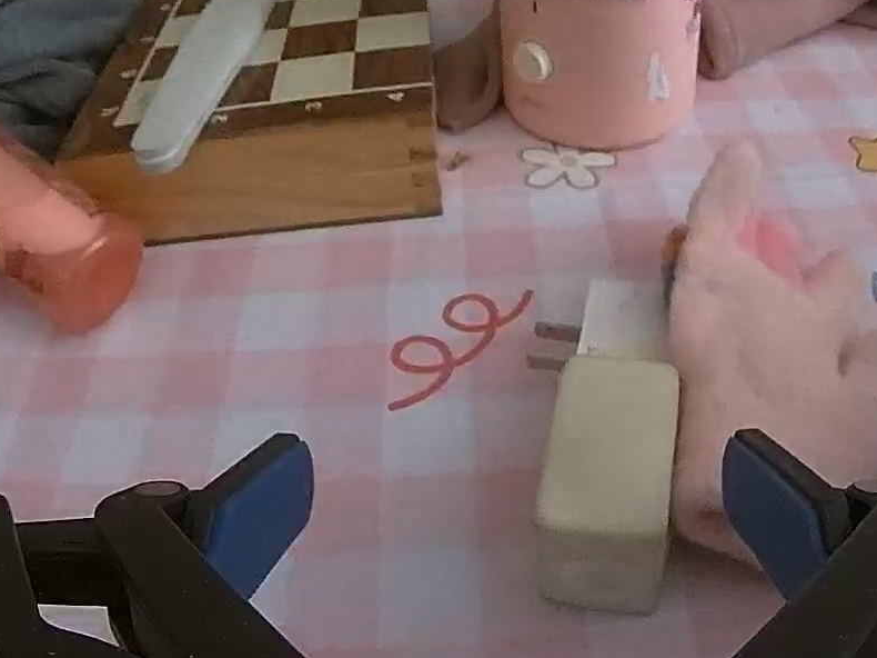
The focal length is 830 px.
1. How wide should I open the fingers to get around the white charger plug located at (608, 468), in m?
Something like 0.030 m.
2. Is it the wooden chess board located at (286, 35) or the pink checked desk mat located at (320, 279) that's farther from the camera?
The farther one is the wooden chess board.
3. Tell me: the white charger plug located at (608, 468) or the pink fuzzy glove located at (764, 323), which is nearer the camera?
The white charger plug, I think.
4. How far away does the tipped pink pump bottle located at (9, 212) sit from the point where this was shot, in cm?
Somewhere near 24.7 cm.
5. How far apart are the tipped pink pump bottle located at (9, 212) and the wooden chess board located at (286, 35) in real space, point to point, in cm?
The distance is about 13.8 cm.
